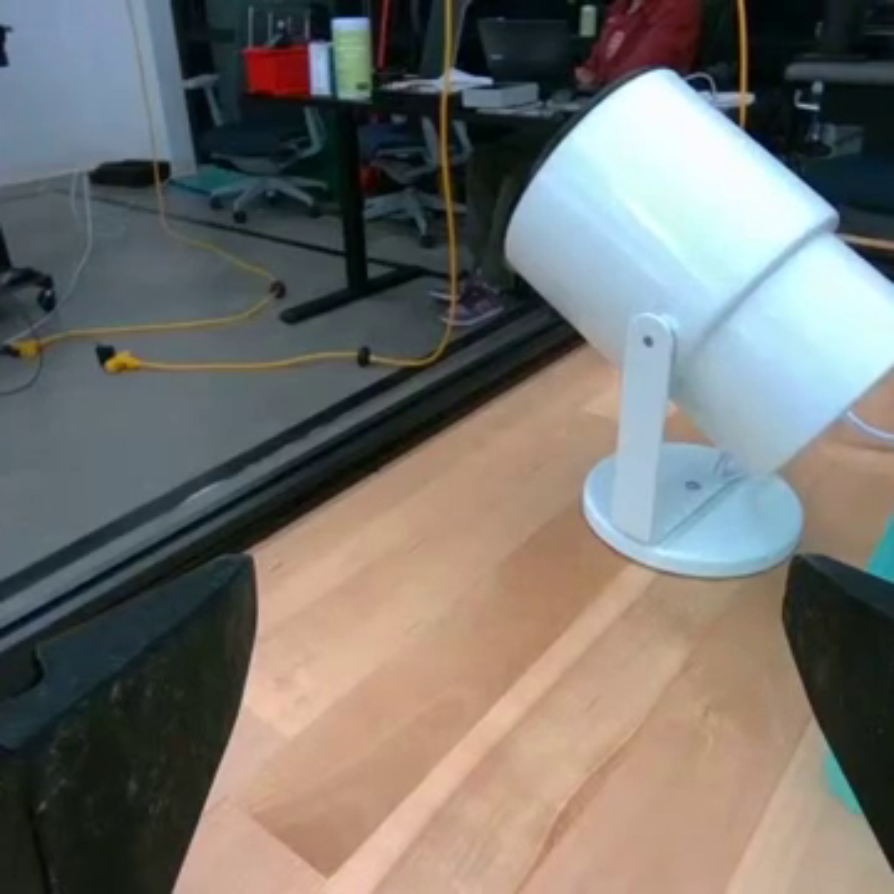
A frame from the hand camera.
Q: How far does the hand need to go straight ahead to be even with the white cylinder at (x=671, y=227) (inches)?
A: 9
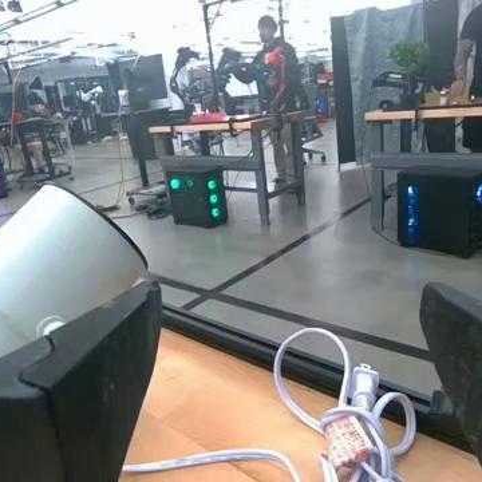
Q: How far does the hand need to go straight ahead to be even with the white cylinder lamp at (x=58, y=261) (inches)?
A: 7
